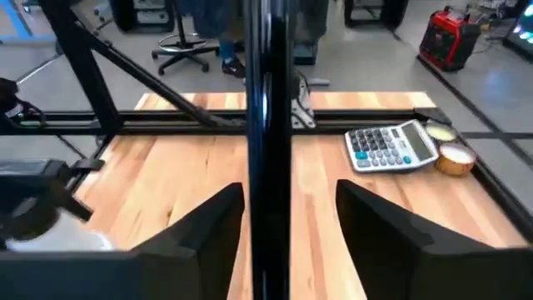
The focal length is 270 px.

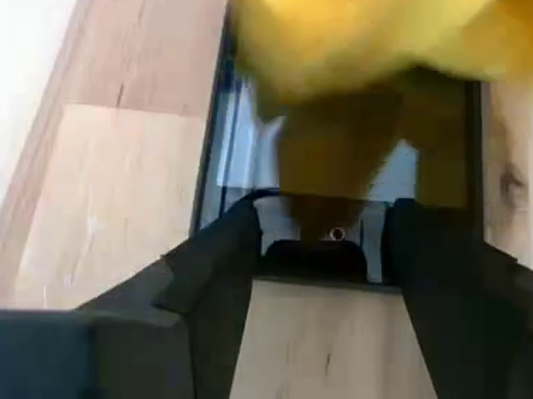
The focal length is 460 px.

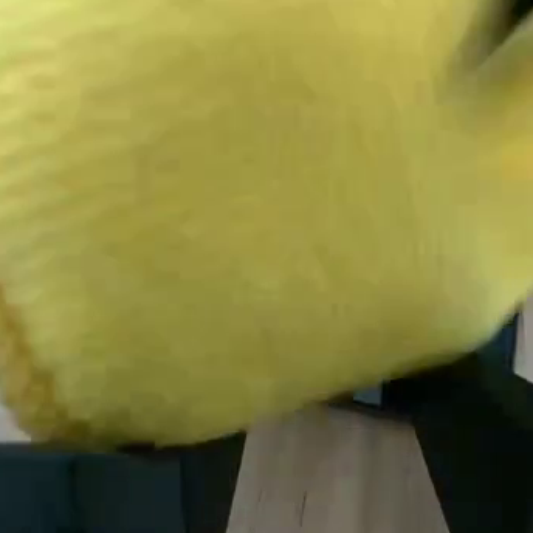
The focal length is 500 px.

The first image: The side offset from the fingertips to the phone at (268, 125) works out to 0.9 centimeters to the left.
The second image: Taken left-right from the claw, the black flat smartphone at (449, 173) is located 3.5 centimeters to the right.
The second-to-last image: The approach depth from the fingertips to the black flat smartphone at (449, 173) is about 1.9 centimeters.
